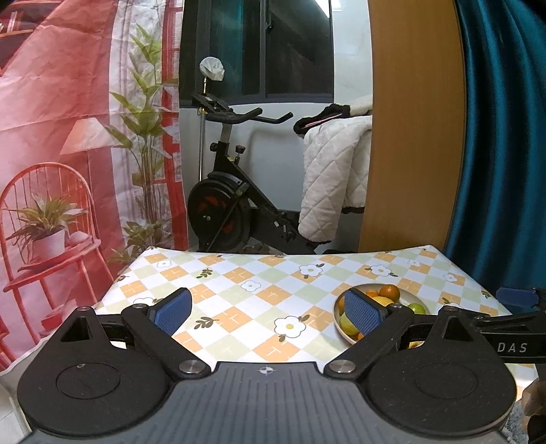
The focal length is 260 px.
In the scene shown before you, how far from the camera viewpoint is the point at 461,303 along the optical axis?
1.454 feet

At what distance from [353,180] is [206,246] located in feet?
3.41

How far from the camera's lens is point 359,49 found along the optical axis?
106.7 centimetres

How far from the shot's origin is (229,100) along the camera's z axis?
1.64 metres

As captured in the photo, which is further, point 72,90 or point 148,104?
point 148,104

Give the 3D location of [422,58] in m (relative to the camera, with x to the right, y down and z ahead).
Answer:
(0.480, -0.538, 0.546)

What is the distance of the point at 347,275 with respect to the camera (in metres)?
0.59

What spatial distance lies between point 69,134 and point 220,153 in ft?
2.78

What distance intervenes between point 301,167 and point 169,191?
2.586ft

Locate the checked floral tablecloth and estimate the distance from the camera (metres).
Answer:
[259, 283], 0.567 metres

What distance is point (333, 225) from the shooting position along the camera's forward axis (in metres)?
1.04

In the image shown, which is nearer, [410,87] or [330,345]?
[330,345]

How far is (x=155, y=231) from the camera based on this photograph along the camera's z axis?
1.13 meters

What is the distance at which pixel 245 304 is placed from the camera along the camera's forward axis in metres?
0.50

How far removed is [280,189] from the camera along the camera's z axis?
63.52 inches

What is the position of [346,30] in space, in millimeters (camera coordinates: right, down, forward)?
(440, -1128, 1058)

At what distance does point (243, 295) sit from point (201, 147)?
1.42 m

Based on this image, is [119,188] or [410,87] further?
[119,188]
